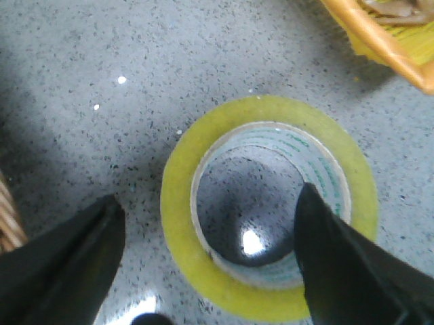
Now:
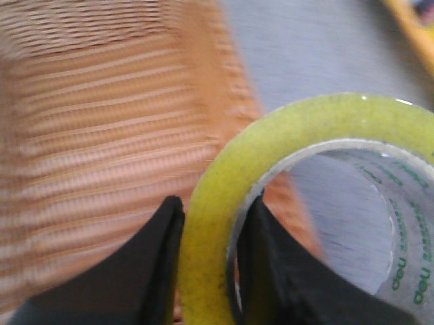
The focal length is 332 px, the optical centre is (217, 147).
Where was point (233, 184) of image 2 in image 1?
moved
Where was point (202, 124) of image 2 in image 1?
out of view
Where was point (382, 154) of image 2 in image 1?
moved
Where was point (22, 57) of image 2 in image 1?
out of view
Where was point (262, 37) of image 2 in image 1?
out of view
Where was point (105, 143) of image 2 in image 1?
out of view
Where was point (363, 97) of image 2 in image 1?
moved
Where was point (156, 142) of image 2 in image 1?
out of view
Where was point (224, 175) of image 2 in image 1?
moved
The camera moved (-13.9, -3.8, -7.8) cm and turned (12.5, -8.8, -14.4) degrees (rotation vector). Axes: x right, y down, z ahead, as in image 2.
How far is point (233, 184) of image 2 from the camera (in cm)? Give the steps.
Match in image 1: it moved, so can't triangulate
Depth ≈ 10.3 cm
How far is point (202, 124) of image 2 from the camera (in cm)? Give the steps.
Match in image 1: out of view, so can't triangulate
Depth ≈ 32.0 cm
